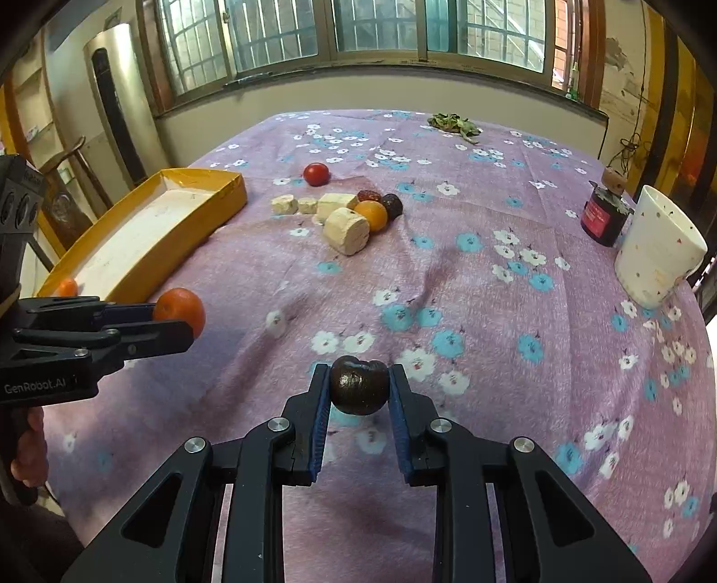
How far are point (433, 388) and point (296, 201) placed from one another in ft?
0.786

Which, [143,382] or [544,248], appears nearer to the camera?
[143,382]

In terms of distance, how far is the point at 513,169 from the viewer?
1.176 feet

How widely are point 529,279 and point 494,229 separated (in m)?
0.072

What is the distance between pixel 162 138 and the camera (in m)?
1.483

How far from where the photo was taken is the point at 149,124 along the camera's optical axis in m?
1.229

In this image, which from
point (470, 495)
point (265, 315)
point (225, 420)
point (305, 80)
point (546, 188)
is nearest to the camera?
point (470, 495)

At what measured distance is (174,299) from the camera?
0.134m

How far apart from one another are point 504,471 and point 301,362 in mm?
142

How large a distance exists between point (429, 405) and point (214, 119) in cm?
191.9

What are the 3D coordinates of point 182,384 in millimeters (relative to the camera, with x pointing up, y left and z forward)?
(-68, 130, 167)

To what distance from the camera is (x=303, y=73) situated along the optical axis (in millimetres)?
1056

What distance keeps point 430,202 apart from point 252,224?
19.6 centimetres

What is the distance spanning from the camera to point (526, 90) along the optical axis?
807 millimetres

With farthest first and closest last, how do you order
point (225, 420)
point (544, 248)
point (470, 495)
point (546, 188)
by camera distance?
1. point (546, 188)
2. point (544, 248)
3. point (225, 420)
4. point (470, 495)

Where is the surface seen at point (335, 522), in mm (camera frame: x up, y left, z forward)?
(-121, 12, 108)

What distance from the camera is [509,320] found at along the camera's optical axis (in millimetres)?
186

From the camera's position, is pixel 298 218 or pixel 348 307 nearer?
pixel 348 307

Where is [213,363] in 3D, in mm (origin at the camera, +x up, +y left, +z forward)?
(-52, 106, 178)

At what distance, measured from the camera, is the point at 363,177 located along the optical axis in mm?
315

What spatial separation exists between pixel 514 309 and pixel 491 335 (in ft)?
0.110

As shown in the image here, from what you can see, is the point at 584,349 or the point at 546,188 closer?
the point at 584,349

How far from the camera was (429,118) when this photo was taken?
0.499 metres
